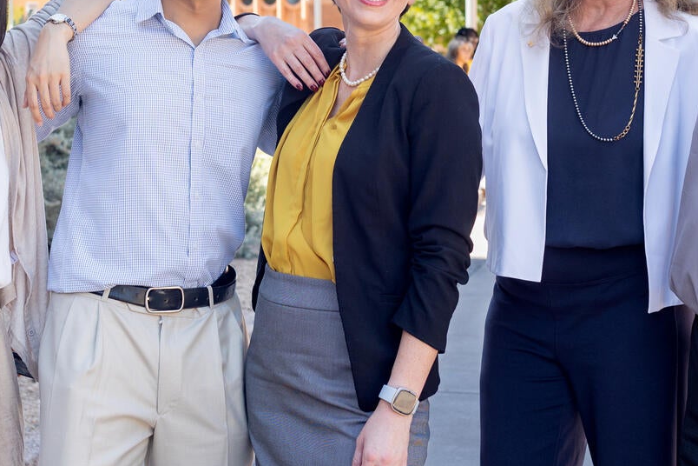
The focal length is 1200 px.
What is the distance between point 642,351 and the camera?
3.04m

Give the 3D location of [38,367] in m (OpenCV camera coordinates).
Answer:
(-0.77, 0.33, 2.97)

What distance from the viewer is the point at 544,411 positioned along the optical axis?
316cm

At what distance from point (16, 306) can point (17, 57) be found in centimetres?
63

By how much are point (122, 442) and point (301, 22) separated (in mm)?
61348

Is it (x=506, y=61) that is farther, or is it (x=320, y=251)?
(x=506, y=61)

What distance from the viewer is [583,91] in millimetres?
3135

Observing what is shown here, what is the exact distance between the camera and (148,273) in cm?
288

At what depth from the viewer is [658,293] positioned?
118 inches

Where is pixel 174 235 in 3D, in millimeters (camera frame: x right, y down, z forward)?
(-426, 5, 2912)

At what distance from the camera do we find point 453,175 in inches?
103

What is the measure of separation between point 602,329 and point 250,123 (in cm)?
101

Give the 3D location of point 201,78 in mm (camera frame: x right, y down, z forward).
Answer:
(-370, -388, 2978)

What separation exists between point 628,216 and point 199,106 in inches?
43.5

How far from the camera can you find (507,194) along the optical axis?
3.11 m

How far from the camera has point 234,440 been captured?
9.92 ft

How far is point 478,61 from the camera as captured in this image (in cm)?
332

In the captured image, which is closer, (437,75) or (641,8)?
(437,75)

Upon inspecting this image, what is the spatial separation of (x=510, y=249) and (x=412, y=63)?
61 centimetres

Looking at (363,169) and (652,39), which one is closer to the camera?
(363,169)

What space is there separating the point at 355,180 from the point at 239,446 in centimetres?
81
